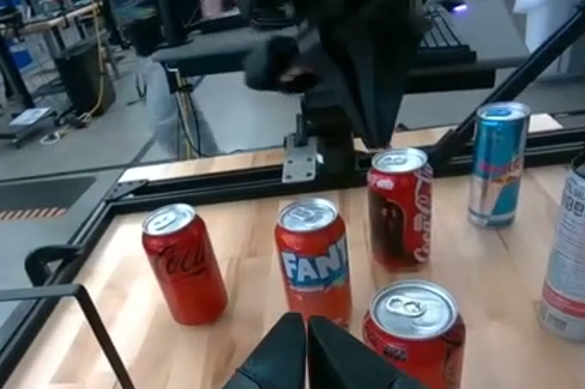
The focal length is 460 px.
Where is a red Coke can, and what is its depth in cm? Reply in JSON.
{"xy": [398, 179], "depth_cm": 44.5}
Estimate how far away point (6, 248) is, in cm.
248.3
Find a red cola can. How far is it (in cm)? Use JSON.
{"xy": [176, 236], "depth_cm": 43.2}
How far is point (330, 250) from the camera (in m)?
0.40
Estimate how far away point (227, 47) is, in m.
1.00
